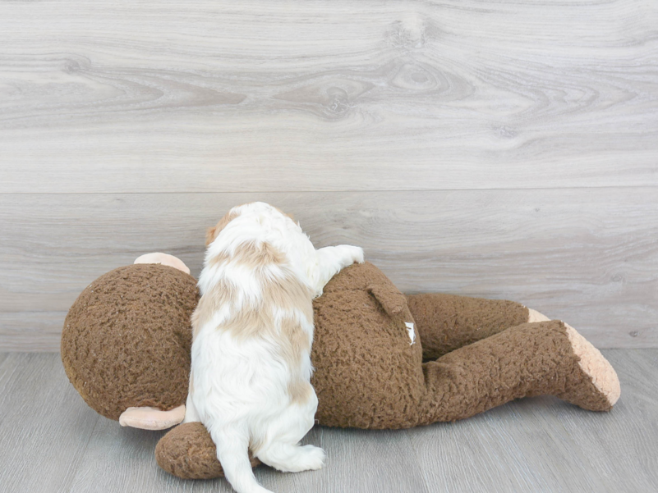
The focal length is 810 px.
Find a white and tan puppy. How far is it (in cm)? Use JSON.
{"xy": [258, 344], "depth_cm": 95.5}
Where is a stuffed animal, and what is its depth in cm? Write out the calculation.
Position in the image: (348, 356)
Endpoints: (61, 352), (615, 372)
Span in the image = √((615 - 61)² + (372 - 352)²) = 554 px
True span ≈ 72.8 cm
Depth = focal length · true span / span in the image = 810 · 72.8 / 554 = 106.4 cm
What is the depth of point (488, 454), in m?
1.030
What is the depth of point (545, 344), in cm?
108.4
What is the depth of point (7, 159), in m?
1.215
